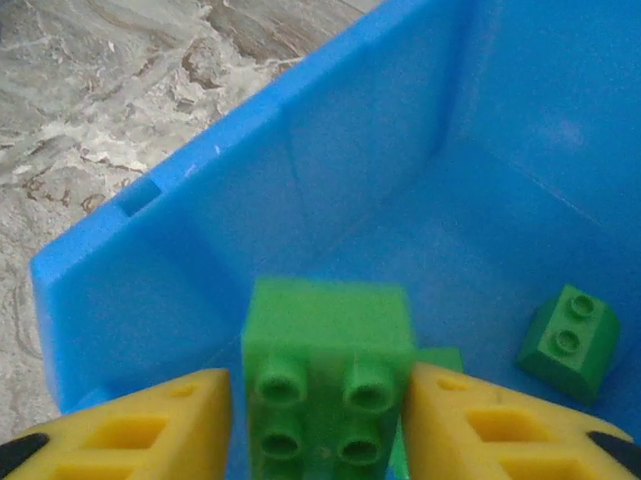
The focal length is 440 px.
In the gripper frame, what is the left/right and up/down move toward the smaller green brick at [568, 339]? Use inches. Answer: 3.8 in to the right, then 1.6 in down.
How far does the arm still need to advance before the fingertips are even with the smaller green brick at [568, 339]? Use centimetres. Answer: 6.1 cm.
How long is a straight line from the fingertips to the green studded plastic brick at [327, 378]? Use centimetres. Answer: 1.3 cm.
